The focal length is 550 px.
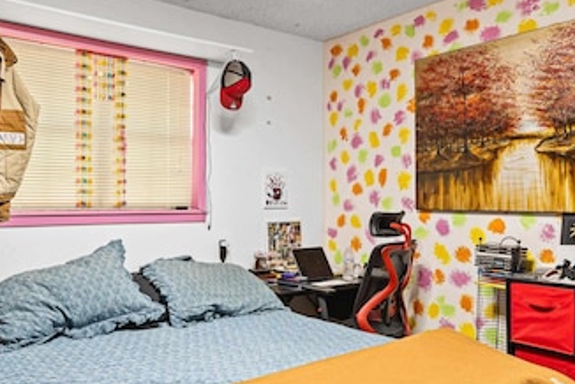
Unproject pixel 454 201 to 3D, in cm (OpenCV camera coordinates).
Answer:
(100, 6, 343)

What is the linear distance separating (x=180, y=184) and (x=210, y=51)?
0.86 m

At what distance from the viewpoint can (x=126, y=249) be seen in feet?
10.5

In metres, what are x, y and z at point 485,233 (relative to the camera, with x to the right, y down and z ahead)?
(1.14, 0.24, 3.29)

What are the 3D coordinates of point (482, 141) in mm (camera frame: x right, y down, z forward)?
(1116, -289, 3298)

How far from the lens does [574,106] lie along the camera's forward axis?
292 centimetres

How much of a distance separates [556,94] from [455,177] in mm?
708

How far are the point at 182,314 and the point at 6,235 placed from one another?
1025mm

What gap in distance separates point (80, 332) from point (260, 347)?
2.70ft

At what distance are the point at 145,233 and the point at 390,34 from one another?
211 centimetres

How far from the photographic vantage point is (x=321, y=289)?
11.4ft

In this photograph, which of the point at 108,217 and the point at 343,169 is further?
the point at 343,169

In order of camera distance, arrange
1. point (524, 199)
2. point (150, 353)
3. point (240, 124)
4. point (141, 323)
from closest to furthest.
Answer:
point (150, 353)
point (141, 323)
point (524, 199)
point (240, 124)

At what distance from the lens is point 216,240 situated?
3.60 metres

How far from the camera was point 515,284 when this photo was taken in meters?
2.81

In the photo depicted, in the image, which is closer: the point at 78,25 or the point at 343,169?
the point at 78,25

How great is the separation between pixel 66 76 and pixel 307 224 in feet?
6.56

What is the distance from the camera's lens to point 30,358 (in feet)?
6.75

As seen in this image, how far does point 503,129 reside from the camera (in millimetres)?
3212

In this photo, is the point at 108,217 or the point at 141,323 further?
the point at 108,217

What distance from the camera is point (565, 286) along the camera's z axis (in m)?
2.64

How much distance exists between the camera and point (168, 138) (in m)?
3.47

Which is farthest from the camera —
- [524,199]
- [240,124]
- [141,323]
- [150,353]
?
[240,124]
